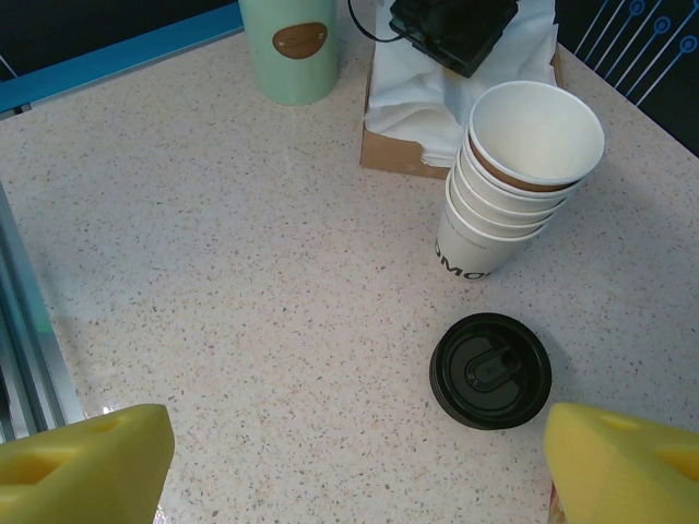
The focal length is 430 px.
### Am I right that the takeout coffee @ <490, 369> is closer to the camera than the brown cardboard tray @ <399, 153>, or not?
yes

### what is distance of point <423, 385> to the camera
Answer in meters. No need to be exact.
about 0.38 meters

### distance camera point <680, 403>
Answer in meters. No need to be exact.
about 0.38 meters

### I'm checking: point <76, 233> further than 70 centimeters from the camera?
no

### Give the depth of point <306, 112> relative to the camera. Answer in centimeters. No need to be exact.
about 51 centimeters

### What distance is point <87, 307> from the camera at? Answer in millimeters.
about 400 millimeters

